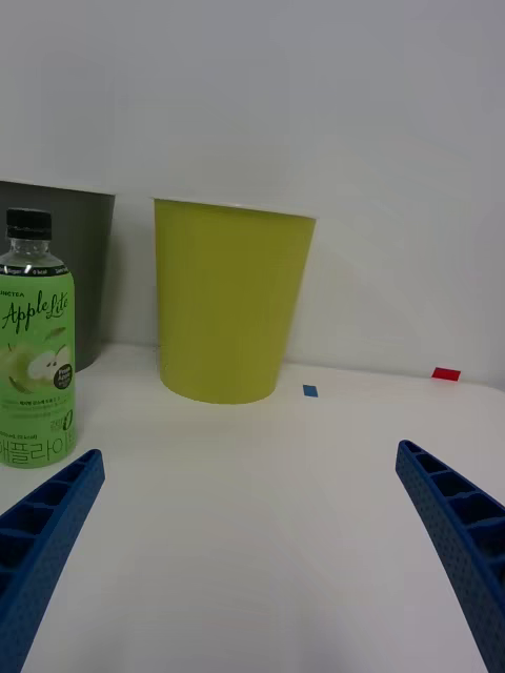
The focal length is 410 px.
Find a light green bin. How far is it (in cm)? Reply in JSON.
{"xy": [229, 299], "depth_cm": 45.2}
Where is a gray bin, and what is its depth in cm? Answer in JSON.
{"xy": [88, 263], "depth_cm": 49.7}
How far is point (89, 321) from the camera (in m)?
0.535
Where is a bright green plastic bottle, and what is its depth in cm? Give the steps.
Location: (35, 355)
Opposite edges: (37, 210), (37, 467)
Apparent span = 467 - 210 = 257 px
True span ~ 20.6 cm
Distance = focal length * true span / apparent span = 410 * 20.6 / 257 = 32.9 cm
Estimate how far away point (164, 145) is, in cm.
55.7
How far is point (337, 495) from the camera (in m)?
0.359
